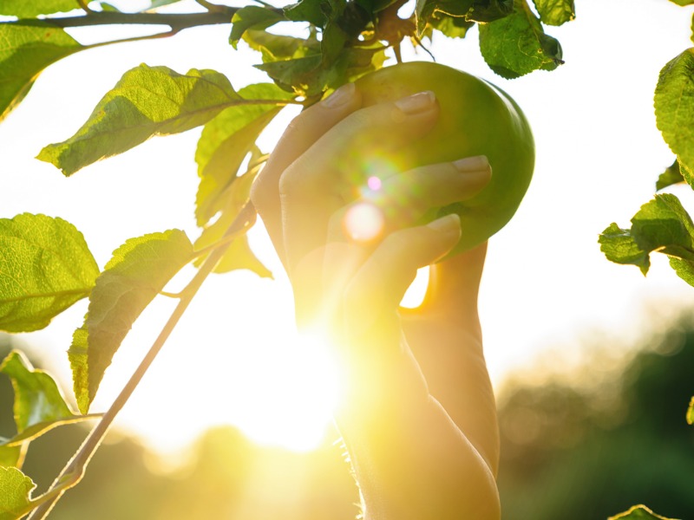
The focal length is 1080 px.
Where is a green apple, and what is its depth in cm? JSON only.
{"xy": [465, 138], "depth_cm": 43.2}
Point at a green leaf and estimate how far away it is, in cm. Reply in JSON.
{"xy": [142, 113], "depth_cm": 41.7}
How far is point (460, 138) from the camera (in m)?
0.431
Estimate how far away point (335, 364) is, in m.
0.421
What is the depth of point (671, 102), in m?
0.344
